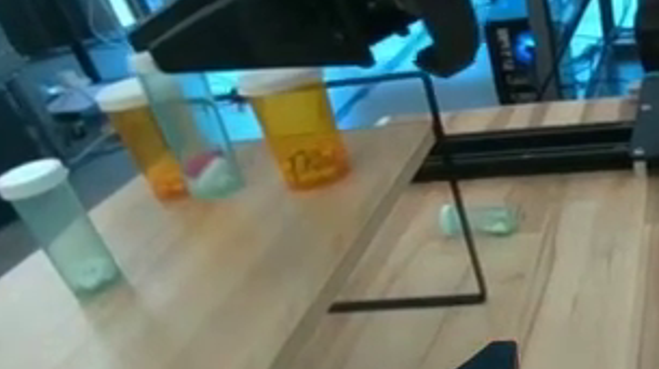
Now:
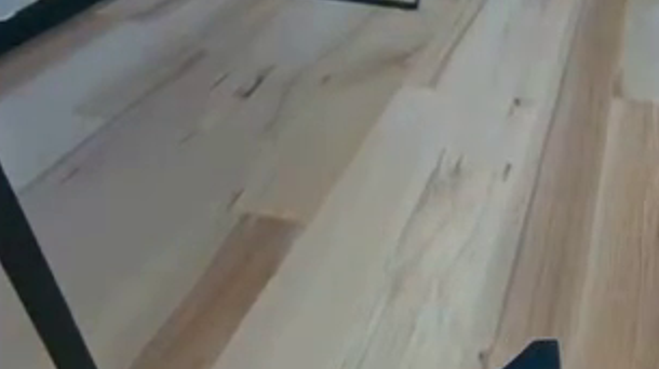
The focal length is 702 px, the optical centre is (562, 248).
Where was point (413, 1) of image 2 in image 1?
[479, 291]
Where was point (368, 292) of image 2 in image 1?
out of view
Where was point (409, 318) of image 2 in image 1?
out of view
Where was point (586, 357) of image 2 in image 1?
out of view
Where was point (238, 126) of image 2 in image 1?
out of view
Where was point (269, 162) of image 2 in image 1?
out of view
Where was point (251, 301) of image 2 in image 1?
out of view
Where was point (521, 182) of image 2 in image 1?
out of view
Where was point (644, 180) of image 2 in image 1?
out of view
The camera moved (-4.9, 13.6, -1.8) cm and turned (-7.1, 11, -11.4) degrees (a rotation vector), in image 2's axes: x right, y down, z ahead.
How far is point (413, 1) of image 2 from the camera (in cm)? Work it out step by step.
Match in image 1: (479, 291)
Lens distortion: small
With the camera's turn undone = (479, 291) rotated by (7.1, -11, 11.4) degrees = (339, 172)
Disparity in y = 172 - 1 = 171 px
Pixels from centre = 172 - 248 = -76 px
Depth = (focal length * move down - pixels from centre * move ahead) / disparity = (702 * 13.6 - (-76) * (-1.8)) / 171 = (9547.2 - 136.8) / 171 = 9410.4 / 171 = 55.0 cm
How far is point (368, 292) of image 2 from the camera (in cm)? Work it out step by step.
Match in image 1: out of view, so can't triangulate
Depth: about 29.5 cm
